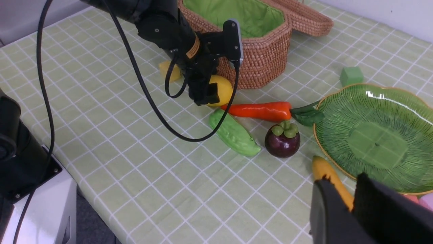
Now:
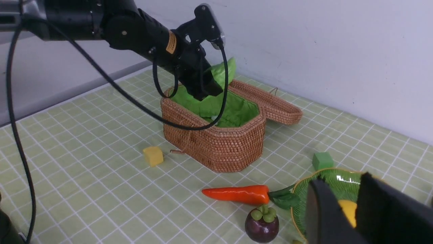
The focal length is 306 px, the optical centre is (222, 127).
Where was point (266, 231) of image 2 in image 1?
[287, 147]
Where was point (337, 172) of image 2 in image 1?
[366, 88]
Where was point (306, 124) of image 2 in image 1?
[336, 37]
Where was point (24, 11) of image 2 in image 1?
moved
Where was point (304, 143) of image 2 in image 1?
[333, 57]
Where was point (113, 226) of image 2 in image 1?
[134, 140]
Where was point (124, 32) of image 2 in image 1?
moved
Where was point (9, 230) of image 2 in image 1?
[30, 142]
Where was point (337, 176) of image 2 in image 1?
[367, 92]
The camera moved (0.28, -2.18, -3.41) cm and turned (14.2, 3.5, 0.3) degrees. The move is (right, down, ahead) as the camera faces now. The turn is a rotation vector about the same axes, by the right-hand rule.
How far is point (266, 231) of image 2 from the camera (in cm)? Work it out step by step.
Match in image 1: (287, 147)
Lens distortion: small
Without the rotation = (287, 147) rotated by (-14.2, -3.5, -0.3) degrees = (271, 225)
Parallax in y = 225 - 231 = -6 px, too small to triangulate
Depth ≈ 56.1 cm
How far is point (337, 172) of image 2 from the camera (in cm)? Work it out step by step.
Match in image 1: (366, 88)
Lens distortion: small
Without the rotation = (366, 88) rotated by (-14.2, -3.5, -0.3) degrees = (344, 164)
Parallax in y = 164 - 172 = -8 px, too small to triangulate
Depth ≈ 67.9 cm
